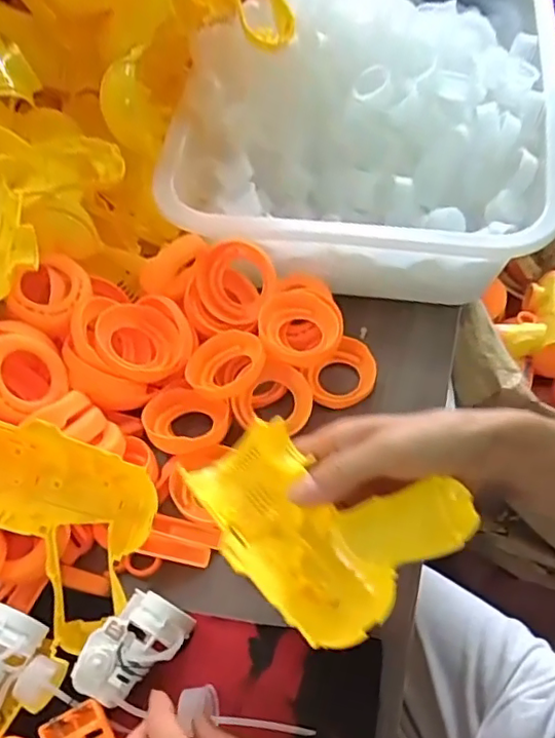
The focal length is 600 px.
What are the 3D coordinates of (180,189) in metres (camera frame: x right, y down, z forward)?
(-0.073, -0.131, 0.534)

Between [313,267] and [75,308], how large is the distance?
0.577 feet

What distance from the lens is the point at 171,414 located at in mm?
455

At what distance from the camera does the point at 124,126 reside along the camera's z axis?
0.501 meters

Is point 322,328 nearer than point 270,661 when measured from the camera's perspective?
No

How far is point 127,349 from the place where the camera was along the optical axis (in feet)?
1.535

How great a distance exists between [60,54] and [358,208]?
0.869ft

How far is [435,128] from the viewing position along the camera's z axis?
20.22 inches

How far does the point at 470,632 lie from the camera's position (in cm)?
46.5

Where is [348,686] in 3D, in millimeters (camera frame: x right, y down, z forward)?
(43, 191, 323)

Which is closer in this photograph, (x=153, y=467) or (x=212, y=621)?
(x=212, y=621)

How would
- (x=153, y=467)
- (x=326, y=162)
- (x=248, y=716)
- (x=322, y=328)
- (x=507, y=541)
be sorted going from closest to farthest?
(x=248, y=716)
(x=153, y=467)
(x=322, y=328)
(x=326, y=162)
(x=507, y=541)

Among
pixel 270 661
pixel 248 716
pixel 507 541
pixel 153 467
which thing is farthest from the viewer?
pixel 507 541

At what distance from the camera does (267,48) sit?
522 millimetres

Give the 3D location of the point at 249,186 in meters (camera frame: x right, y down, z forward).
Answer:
(-0.018, -0.124, 0.491)

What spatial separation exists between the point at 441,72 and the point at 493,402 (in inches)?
11.39

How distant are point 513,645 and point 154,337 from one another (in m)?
0.381

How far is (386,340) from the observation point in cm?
52.8

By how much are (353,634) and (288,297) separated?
0.875 feet

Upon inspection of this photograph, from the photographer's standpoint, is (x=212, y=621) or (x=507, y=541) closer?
(x=212, y=621)

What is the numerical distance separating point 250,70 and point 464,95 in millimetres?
164

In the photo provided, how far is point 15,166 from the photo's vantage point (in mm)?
484

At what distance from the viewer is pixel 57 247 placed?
0.472 metres
